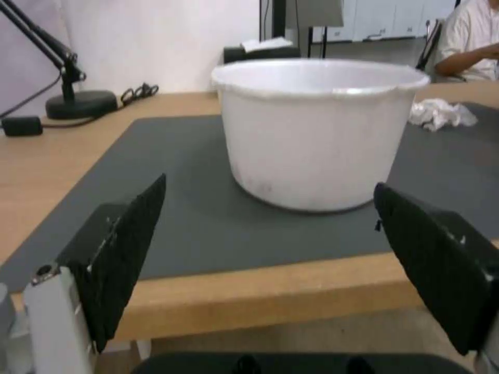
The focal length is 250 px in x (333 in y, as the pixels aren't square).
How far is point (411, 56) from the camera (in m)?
2.961
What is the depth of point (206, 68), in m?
0.790
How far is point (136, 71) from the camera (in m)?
0.781
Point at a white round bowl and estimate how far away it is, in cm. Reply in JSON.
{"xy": [314, 126], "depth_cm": 21.0}
